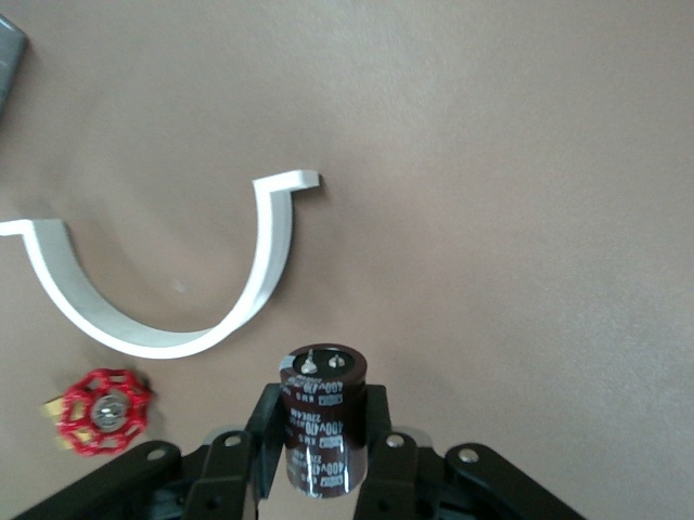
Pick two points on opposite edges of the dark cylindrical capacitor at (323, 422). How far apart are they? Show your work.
Physical span ≈ 5.1 cm
Edges: (323, 343), (323, 497)
Span in the image = 497 − 343 = 154 px
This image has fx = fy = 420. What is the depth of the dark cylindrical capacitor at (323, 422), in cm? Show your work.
Depth = focal length × physical span ÷ span in the image = 420 × 5.1 ÷ 154 = 13.9 cm
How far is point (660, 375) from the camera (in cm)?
19.8
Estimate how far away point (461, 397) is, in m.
0.224
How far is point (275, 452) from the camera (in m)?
0.141
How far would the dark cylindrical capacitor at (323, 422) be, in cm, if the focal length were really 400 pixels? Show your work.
Depth = focal length × physical span ÷ span in the image = 400 × 5.1 ÷ 154 = 13.2 cm
